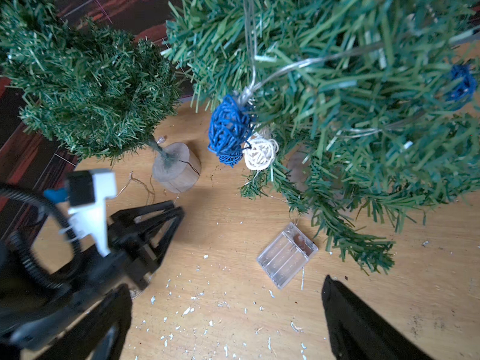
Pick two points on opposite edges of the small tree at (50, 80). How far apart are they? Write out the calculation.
Real size ≈ 14.9 cm
Edges: (31, 129), (73, 28)
Size in the image = √((73 - 31)² + (129 - 28)²) = 109 px
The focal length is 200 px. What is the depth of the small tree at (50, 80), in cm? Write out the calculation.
Distance from the camera = focal length × real size / size in the image = 200 × 14.9 / 109 = 27.3 cm
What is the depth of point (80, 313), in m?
0.231
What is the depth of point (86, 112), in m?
0.295
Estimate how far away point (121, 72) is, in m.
0.280
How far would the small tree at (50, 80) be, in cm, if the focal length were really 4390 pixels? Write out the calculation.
Distance from the camera = focal length × real size / size in the image = 4390 × 14.9 / 109 = 600.1 cm
